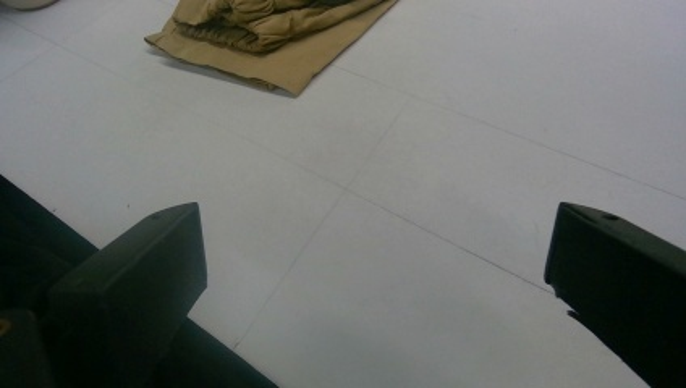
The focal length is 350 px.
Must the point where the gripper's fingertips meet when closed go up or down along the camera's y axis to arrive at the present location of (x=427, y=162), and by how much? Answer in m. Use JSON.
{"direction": "up", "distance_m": 0.029}

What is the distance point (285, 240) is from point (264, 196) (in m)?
0.034

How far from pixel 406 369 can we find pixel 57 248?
0.215 m

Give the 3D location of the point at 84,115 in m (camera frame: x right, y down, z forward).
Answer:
(-0.197, -0.061, 0.267)

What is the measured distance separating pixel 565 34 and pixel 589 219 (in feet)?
0.888

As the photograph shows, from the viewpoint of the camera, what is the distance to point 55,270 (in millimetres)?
202

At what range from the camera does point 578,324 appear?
0.173 meters

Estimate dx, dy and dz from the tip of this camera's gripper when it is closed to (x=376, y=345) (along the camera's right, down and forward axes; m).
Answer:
(0.008, 0.067, 0.062)

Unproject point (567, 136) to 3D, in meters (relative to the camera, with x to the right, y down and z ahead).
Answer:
(0.149, -0.038, 0.230)

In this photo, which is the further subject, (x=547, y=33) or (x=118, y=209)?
(x=547, y=33)

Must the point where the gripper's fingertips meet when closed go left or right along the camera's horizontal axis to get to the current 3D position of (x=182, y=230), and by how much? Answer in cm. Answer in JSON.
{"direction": "left", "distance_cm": 4.6}

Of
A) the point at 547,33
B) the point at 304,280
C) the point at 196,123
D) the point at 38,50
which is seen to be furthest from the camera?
the point at 38,50

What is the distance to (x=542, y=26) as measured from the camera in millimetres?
285

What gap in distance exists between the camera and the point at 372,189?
0.219m

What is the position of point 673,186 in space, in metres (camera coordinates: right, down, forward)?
(0.197, -0.005, 0.207)

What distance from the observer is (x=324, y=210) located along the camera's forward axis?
21.4 cm

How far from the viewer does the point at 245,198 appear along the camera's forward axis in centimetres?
22.3

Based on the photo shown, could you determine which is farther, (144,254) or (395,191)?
(395,191)

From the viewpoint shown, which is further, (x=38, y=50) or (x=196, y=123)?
(x=38, y=50)

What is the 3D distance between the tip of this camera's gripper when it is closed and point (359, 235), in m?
0.094

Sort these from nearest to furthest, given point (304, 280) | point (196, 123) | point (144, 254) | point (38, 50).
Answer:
point (144, 254) → point (304, 280) → point (196, 123) → point (38, 50)

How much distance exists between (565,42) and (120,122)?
0.349 meters

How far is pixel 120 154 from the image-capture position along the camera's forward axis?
0.246 metres

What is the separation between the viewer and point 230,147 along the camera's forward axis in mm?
243

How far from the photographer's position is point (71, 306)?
0.057 meters

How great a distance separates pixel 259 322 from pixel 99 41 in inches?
11.71

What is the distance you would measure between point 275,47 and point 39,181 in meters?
0.193
